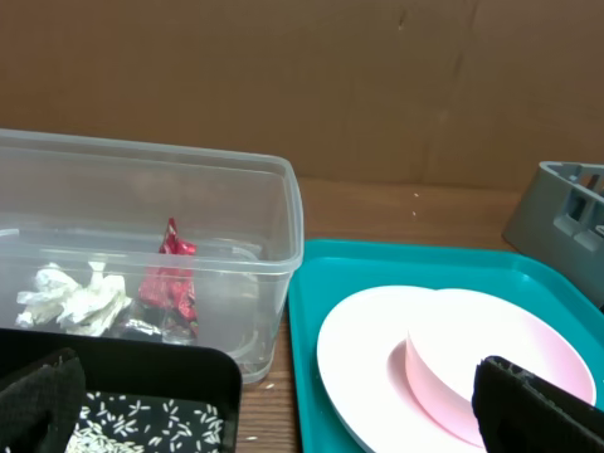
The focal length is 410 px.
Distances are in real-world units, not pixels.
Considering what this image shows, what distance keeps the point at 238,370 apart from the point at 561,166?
48.2cm

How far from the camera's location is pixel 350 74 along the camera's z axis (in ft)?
1.85

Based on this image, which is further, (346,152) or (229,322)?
(346,152)

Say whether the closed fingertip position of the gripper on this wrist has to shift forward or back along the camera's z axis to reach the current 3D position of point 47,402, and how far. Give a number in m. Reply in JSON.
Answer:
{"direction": "back", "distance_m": 0.017}

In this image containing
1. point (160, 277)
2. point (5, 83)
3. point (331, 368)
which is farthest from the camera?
point (5, 83)

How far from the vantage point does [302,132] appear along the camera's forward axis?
0.60 meters

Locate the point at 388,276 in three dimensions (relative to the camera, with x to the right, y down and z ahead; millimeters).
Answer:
(88, 51, 428)

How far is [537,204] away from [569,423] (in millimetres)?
507

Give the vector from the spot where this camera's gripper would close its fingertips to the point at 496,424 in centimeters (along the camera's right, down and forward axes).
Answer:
(4.7, 0.8, -0.6)

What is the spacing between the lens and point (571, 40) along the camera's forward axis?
0.58 m

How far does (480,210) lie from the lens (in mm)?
612

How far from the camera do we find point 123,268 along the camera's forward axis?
0.23 metres

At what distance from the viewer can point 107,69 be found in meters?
0.52

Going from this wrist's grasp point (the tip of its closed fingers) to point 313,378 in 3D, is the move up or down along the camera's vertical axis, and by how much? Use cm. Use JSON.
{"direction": "down", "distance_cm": 7.7}

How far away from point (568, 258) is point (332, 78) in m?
0.36

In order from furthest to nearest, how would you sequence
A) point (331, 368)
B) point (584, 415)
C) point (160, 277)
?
1. point (331, 368)
2. point (160, 277)
3. point (584, 415)

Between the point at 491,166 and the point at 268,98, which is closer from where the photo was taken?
the point at 268,98

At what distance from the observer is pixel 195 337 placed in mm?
261

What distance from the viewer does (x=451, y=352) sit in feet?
1.08

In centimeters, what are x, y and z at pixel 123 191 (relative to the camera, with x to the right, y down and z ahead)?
(-17.5, -3.4, 39.1)

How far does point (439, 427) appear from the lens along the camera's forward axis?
10.74 inches

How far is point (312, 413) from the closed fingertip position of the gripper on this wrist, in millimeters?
198

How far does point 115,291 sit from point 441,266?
1.132 feet

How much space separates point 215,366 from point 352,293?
178 millimetres

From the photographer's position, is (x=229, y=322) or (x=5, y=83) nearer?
(x=229, y=322)

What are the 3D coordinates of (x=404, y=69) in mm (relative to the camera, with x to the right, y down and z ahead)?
(141, -216, 571)

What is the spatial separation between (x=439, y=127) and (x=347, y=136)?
5.49 inches
